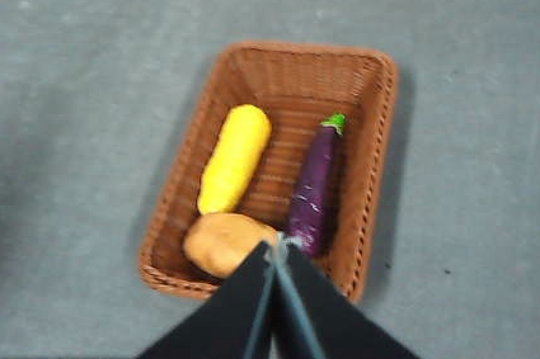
Query: With zero at the image's left edge, would a horizontal ruler reading at the potato exceed one at the purple eggplant?
Result: no
Query: Which of the two gets the larger horizontal pixel coordinate, the potato or the purple eggplant?
Result: the purple eggplant
Query: Rotating the picture 90 degrees counterclockwise, which would sit farther right, the purple eggplant or the yellow corn cob?
Result: the purple eggplant
